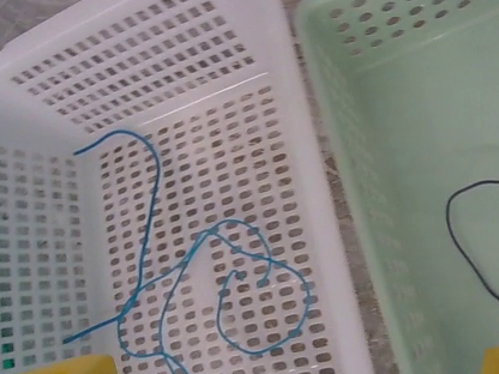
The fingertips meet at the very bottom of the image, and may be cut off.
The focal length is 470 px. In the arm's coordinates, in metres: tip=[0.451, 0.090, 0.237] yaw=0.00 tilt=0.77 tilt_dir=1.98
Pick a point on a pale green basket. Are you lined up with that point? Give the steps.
Pale green basket: pixel (452, 68)
Spot straight below the gripper: (403, 339)
Offset right in the picture ≈ 0.034 m
Offset up in the picture ≈ 0.169 m
Picture right, in the arm's axes = (cos(yaw), sin(yaw)) = (cos(0.00), sin(0.00)) = (1.000, 0.000)
Picture up, in the arm's axes = (-sin(yaw), cos(yaw)) = (0.000, 1.000)
Move = offset right * picture right + offset up * picture up = 0.034 * (1.000, 0.000) + 0.169 * (0.000, 1.000) = (0.034, 0.169) m
Goal = tip + move = (0.451, 0.090) + (0.034, 0.169) = (0.485, 0.259) m
Distance to move = sqrt(0.034^2 + 0.169^2) = 0.172 m
Lined up (within 0.02 m)? 0.172 >= 0.02, so no
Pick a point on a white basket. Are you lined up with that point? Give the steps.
White basket: pixel (175, 56)
Spot straight below the gripper: (403, 339)
Offset right in the picture ≈ -0.149 m
Offset up in the picture ≈ 0.192 m
Picture right, in the arm's axes = (cos(yaw), sin(yaw)) = (cos(0.00), sin(0.00)) = (1.000, 0.000)
Picture up, in the arm's axes = (-sin(yaw), cos(yaw)) = (0.000, 1.000)
Move = offset right * picture right + offset up * picture up = -0.149 * (1.000, 0.000) + 0.192 * (0.000, 1.000) = (-0.149, 0.192) m
Goal = tip + move = (0.451, 0.090) + (-0.149, 0.192) = (0.302, 0.282) m
Distance to move = sqrt((-0.149)^2 + 0.192^2) = 0.243 m
Lined up (within 0.02 m)? 0.243 >= 0.02, so no
